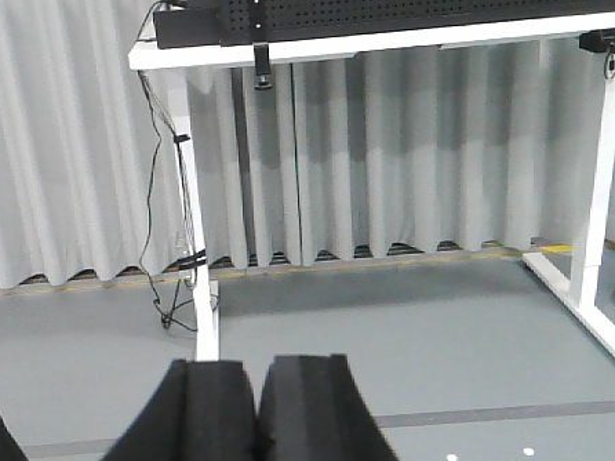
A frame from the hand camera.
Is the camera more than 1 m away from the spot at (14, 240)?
Yes.
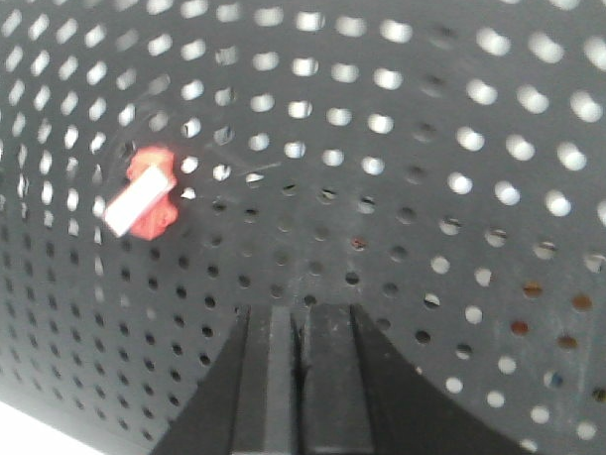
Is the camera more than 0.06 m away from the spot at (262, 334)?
Yes.
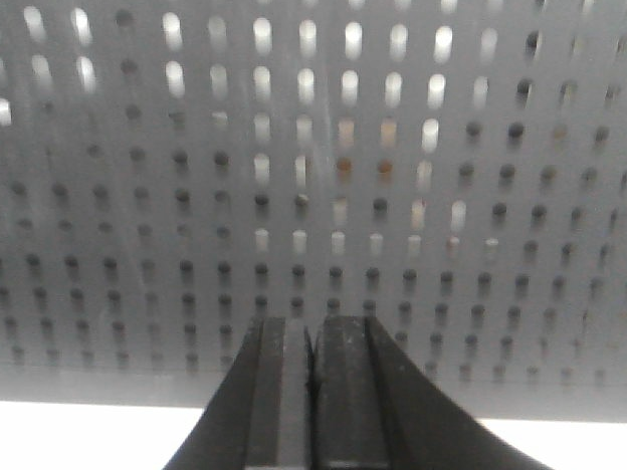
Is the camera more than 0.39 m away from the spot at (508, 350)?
No.
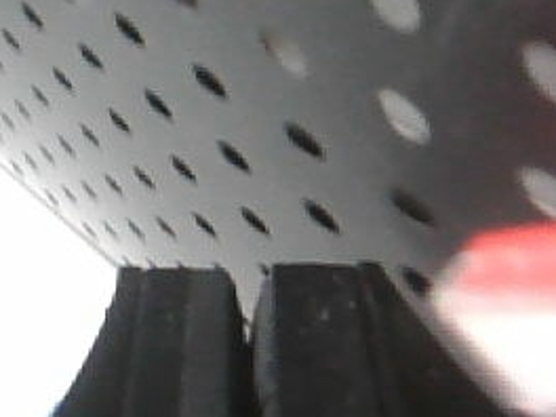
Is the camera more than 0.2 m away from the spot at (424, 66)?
No.
